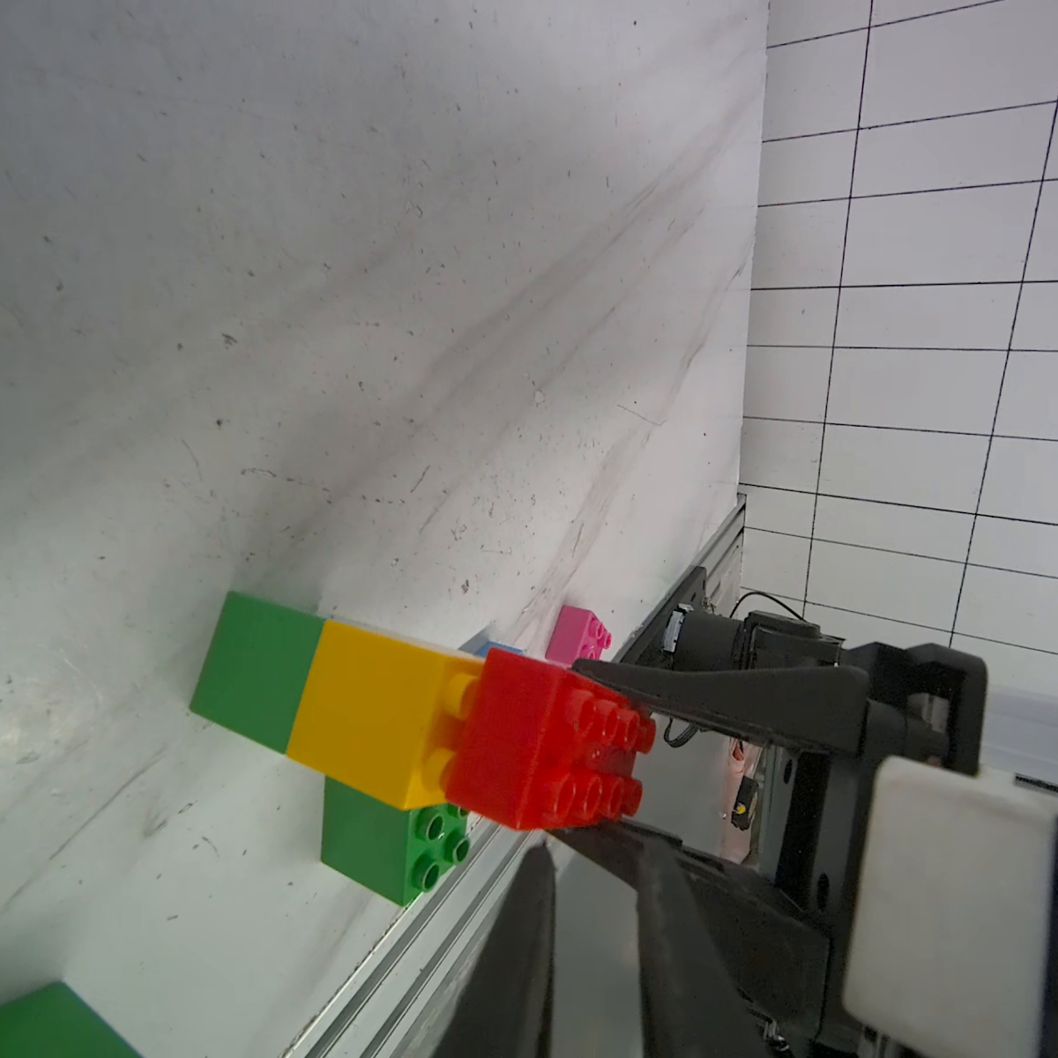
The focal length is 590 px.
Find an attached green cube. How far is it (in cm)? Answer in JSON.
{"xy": [265, 641], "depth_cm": 15.4}
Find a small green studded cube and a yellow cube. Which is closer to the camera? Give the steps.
Small green studded cube: at (395, 850), depth ≈ 19.2 cm
Yellow cube: at (389, 692), depth ≈ 13.6 cm
Depths: 13.6 < 19.2
Answer: yellow cube
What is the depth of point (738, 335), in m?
0.654
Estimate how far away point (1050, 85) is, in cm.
51.2
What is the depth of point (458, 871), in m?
0.287
